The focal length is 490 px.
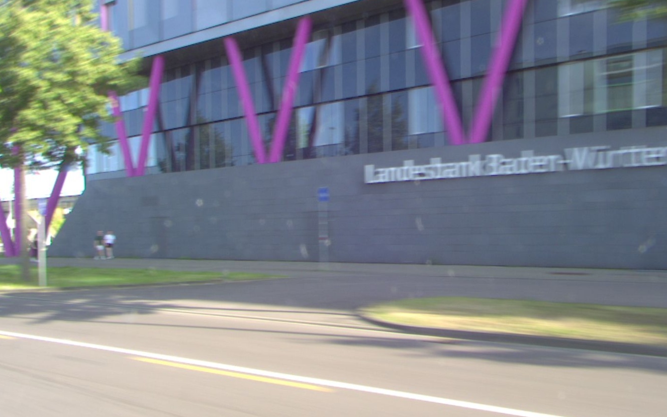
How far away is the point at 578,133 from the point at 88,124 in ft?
58.4

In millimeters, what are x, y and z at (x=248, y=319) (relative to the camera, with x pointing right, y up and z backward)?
(-1660, -2120, -9845)

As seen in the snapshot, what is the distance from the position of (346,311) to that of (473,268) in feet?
32.5

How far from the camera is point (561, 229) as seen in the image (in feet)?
59.6

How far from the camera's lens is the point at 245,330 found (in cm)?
855

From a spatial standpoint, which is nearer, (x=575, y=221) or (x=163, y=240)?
(x=575, y=221)

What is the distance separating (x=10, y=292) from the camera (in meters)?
16.0

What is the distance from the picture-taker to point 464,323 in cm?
815

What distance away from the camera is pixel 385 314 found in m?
9.22

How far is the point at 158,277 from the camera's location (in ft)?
62.9

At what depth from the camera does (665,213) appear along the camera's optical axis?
16.3 metres

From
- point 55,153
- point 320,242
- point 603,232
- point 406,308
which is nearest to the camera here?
point 406,308

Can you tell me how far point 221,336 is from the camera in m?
8.08

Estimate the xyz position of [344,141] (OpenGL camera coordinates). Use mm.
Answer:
(611, 3268, -25471)

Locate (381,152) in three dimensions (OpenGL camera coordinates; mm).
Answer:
(2375, 2645, -24327)

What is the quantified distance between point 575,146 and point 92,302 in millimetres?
16634

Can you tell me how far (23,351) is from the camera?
7.24 m

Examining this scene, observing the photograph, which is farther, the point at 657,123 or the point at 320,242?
the point at 320,242

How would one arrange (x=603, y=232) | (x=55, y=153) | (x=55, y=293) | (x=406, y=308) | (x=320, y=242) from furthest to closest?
(x=320, y=242) > (x=55, y=153) > (x=603, y=232) > (x=55, y=293) > (x=406, y=308)

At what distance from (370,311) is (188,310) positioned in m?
4.18

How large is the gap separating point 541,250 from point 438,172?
530 centimetres

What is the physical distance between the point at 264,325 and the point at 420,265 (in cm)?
1278

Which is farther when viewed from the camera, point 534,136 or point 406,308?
point 534,136
